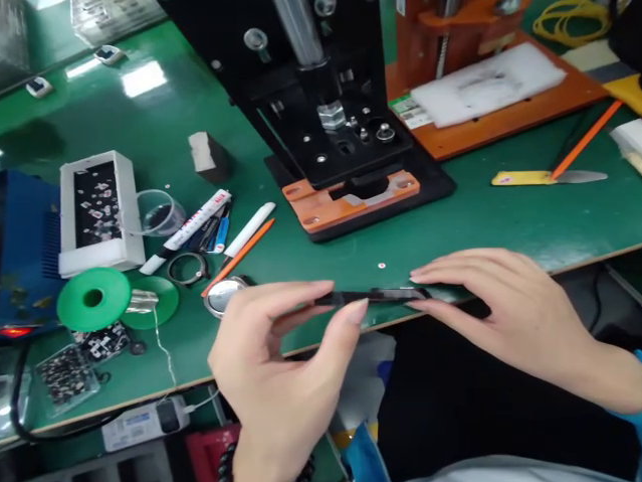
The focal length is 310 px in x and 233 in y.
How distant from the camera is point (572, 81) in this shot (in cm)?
29.4

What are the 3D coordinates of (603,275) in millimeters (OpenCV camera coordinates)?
(782, 131, 859)

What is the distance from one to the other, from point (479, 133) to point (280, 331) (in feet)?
0.951

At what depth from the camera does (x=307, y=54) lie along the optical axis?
16.8 cm

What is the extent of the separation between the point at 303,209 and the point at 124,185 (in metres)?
0.235

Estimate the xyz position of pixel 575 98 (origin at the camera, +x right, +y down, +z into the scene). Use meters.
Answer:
(0.231, -0.171, 0.290)

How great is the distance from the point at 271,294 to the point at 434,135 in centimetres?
25.9

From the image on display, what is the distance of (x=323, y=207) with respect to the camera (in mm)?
299

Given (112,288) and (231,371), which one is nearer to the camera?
(231,371)

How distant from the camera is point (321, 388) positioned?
0.163 meters

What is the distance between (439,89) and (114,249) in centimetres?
39.4

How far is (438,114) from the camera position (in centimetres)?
30.7

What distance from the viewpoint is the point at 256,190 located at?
1.179 feet

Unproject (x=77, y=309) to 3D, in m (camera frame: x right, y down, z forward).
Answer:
(-0.213, 0.080, 0.271)

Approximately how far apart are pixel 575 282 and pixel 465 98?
882 mm

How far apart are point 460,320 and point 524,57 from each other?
32.3cm

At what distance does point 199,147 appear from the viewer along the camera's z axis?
0.361 metres

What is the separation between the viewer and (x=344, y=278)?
0.295m

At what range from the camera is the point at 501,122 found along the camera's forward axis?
0.974 ft
